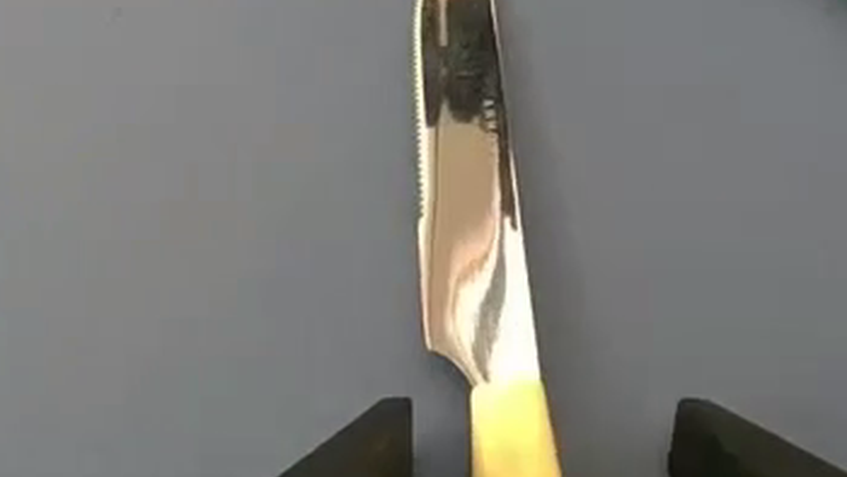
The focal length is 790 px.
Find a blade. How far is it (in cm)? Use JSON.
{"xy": [477, 311], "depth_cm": 10.5}
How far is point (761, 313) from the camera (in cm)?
10.9
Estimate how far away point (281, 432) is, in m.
0.104
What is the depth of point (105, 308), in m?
0.112
